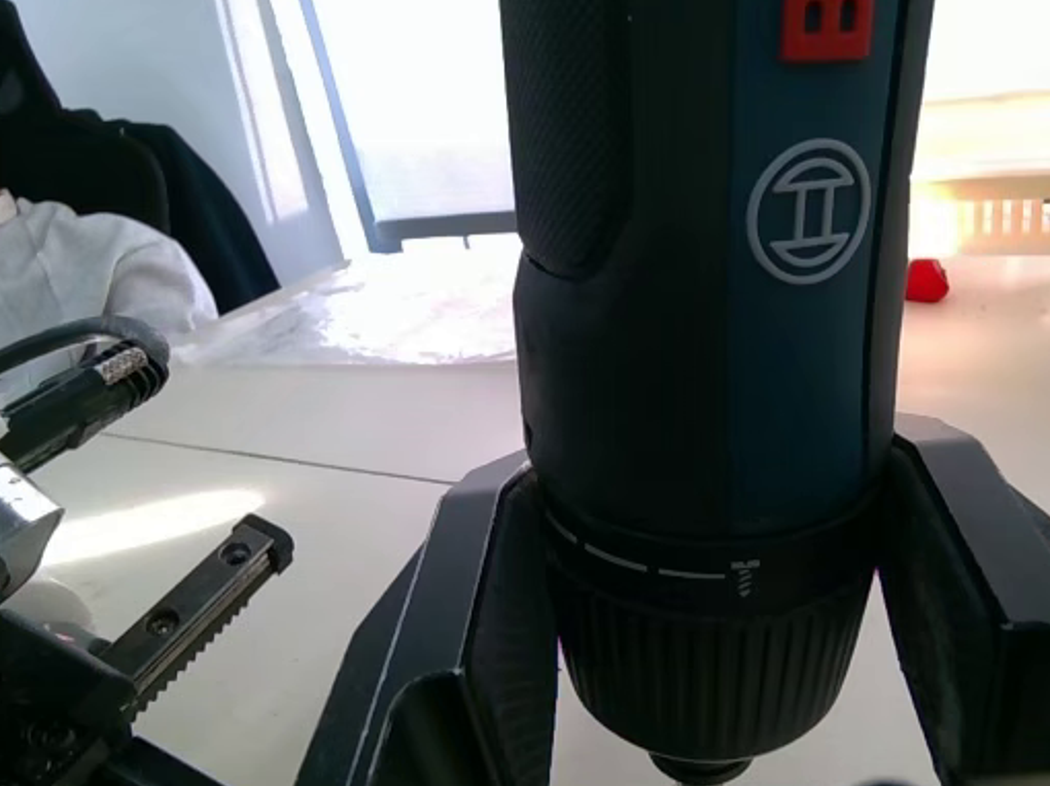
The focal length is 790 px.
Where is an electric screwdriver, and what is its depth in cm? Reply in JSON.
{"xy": [717, 79], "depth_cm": 6.0}
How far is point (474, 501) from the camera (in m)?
0.08
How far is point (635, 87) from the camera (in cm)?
6.1
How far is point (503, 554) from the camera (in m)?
0.08
